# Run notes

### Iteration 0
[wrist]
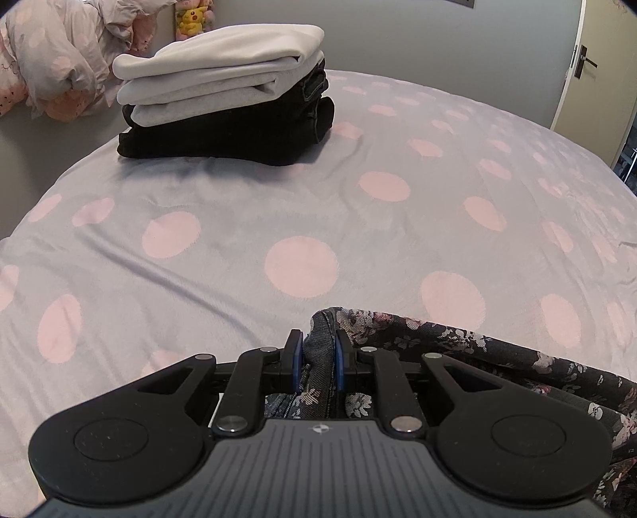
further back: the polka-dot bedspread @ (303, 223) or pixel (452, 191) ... pixel (452, 191)
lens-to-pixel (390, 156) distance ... 45 centimetres
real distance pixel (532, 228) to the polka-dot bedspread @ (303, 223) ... 35 centimetres

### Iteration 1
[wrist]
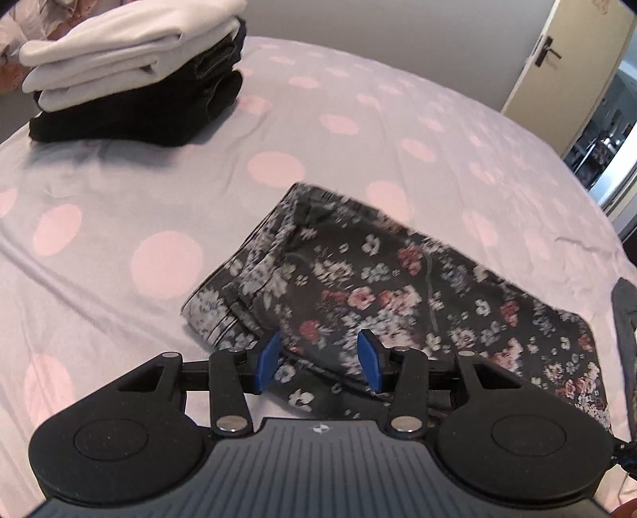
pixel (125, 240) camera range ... 24 centimetres
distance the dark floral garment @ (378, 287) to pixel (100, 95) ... 38 centimetres

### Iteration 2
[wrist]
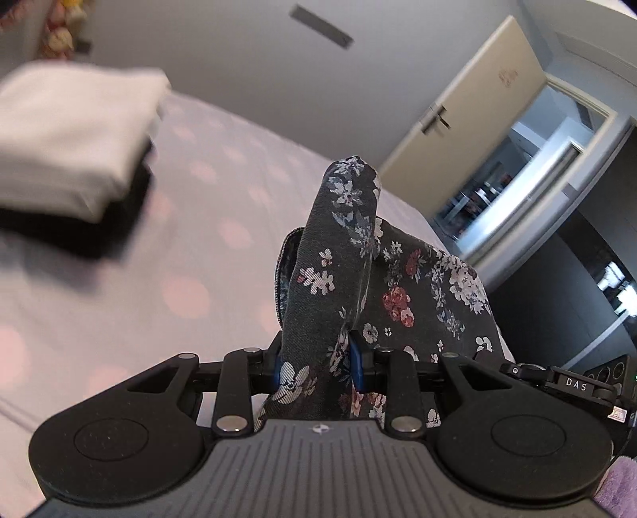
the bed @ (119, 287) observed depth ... 32 centimetres
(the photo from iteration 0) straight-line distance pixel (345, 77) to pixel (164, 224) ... 81 centimetres
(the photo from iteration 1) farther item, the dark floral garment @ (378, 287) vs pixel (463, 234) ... pixel (463, 234)
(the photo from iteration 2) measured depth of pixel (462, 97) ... 172 centimetres
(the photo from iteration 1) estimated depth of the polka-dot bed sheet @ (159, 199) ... 28 centimetres
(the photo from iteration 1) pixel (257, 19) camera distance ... 128 centimetres
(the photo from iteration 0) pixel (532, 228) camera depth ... 36 centimetres
